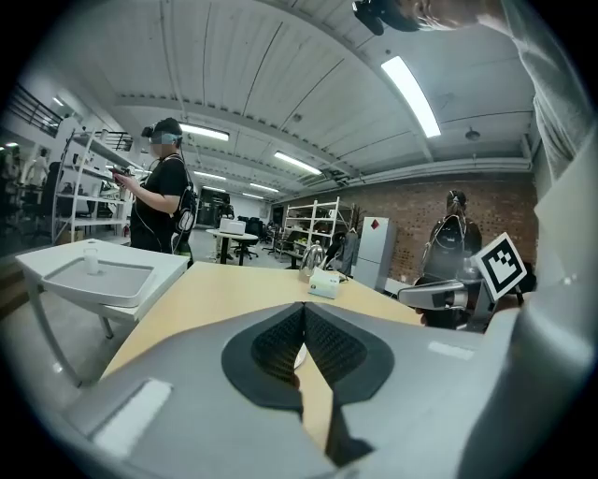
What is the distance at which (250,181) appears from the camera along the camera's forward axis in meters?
4.99

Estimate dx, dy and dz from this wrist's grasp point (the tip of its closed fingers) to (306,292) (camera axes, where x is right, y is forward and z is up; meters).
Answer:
(0.014, 0.522, -0.215)

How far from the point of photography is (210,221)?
16.979 ft

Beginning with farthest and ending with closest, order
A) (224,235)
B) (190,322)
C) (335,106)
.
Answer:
(224,235) > (335,106) > (190,322)

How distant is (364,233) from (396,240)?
2.432 feet

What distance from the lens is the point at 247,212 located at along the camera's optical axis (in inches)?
209.69

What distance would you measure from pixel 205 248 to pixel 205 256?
0.83 metres

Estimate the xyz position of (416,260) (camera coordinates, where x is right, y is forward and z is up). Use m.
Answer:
(2.177, 2.224, -0.484)

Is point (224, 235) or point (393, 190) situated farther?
point (393, 190)

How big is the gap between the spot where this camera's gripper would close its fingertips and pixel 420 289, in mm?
189

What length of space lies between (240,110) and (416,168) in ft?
10.61

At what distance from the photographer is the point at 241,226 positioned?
2497mm

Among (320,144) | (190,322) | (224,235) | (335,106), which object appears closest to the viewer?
(190,322)

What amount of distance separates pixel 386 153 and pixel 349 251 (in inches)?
86.32

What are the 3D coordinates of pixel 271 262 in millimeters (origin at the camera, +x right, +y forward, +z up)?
(-821, 3791, -753)

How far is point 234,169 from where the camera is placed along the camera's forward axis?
449.0 cm

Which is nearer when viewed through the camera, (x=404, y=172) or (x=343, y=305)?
(x=343, y=305)

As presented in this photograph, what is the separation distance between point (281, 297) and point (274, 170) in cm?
443.1

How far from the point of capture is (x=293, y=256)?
1.64 metres

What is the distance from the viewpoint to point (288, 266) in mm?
3749

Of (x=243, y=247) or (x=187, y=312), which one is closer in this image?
(x=187, y=312)

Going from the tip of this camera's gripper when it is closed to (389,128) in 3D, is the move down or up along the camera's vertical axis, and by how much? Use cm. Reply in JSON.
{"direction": "up", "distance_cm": 174.8}

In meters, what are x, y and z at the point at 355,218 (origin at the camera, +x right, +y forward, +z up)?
(1.423, 3.557, 0.437)

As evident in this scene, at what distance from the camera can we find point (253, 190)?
520.8 centimetres

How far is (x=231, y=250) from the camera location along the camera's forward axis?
4.16 metres

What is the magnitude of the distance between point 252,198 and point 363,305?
18.178 ft

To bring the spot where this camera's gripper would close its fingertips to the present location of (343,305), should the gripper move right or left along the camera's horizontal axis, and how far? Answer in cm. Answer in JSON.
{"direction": "right", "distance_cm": 17.0}
